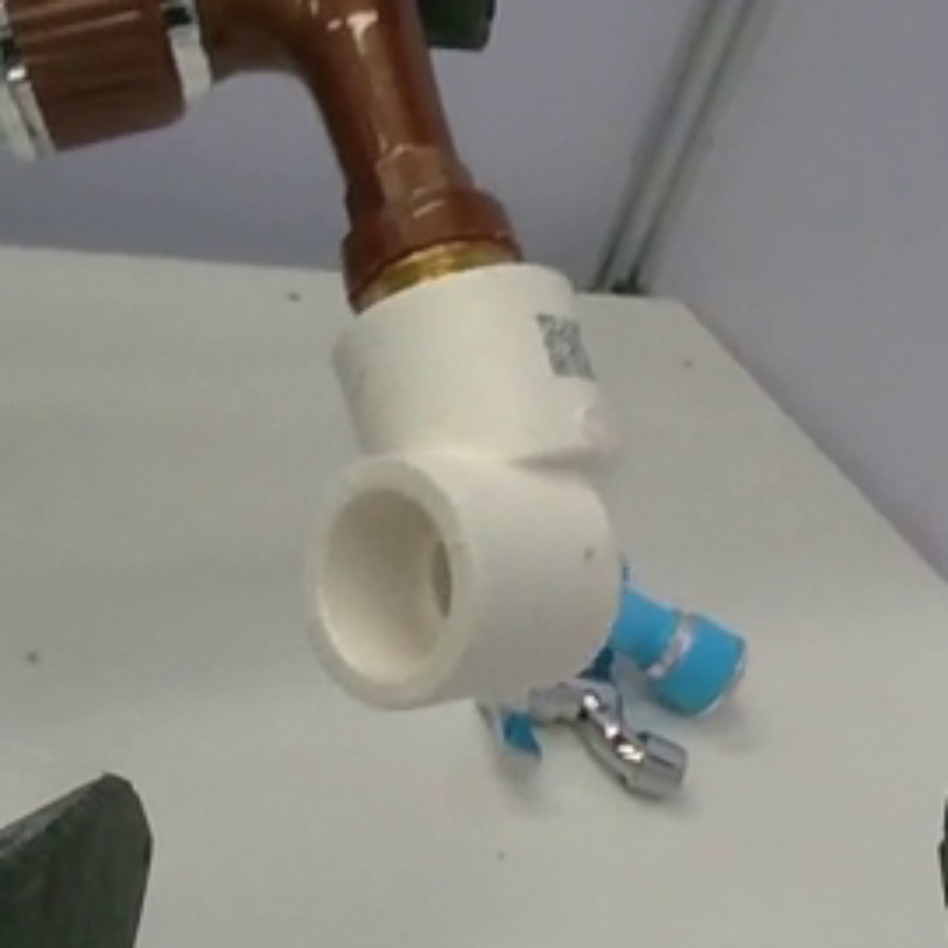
width check, the white elbow fitting @ column 460, row 550 vs 0.7 in: is it wider
Reply YES or NO.
YES
From end to end, how long is the white elbow fitting @ column 460, row 550?
2.3 in
Guess how far the white elbow fitting @ column 460, row 550 is from the lens.
6.9 in
